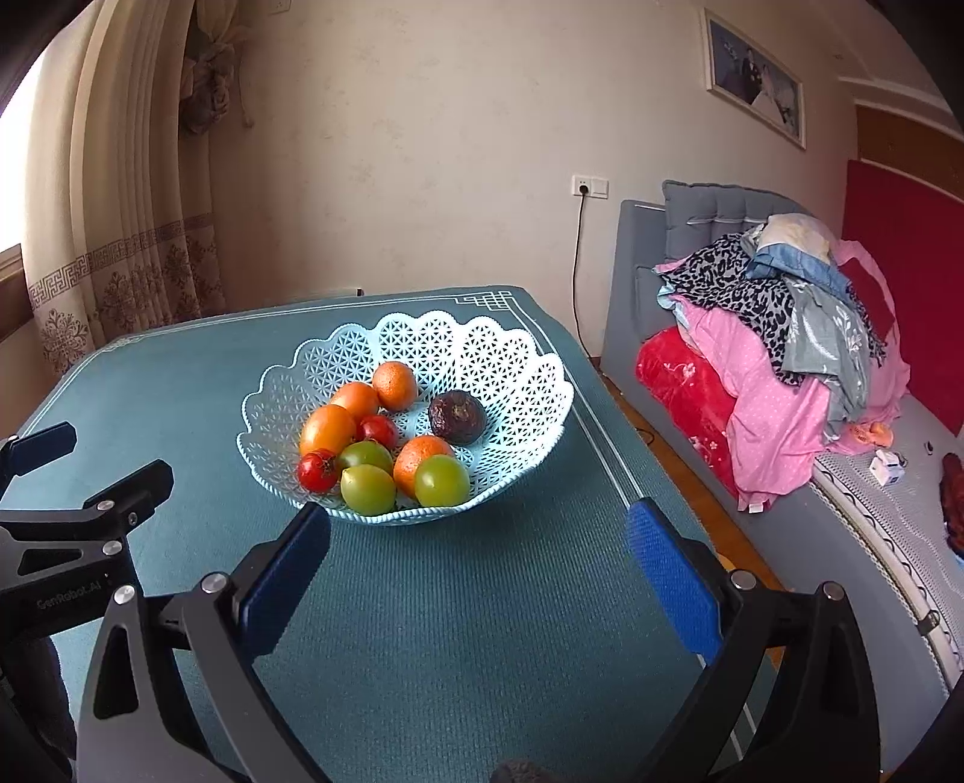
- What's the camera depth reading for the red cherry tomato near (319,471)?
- 19.2 cm
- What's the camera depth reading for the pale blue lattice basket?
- 27.3 cm
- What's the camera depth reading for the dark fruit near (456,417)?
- 25.0 cm
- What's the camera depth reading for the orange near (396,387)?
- 27.4 cm
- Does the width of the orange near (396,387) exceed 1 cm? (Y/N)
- Y
